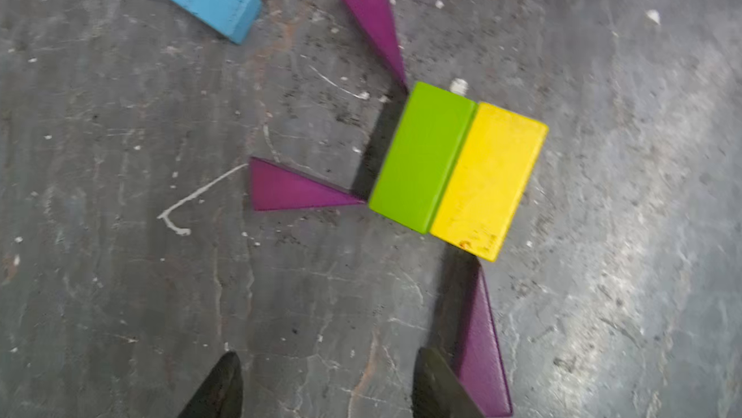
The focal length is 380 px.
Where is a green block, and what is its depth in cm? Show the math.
Location: (438, 114)
Edges: (391, 145), (452, 169)
Size in the image = sqrt((452 - 391)^2 + (169 - 145)^2) = 66 px
True size: about 2.8 cm
Distance from the camera = focal length * true size / size in the image = 380 * 2.8 / 66 = 16.1 cm
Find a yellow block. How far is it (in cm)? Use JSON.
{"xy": [503, 144], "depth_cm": 16.0}
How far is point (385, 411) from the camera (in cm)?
19.5
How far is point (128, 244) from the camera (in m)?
0.245
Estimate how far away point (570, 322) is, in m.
0.175
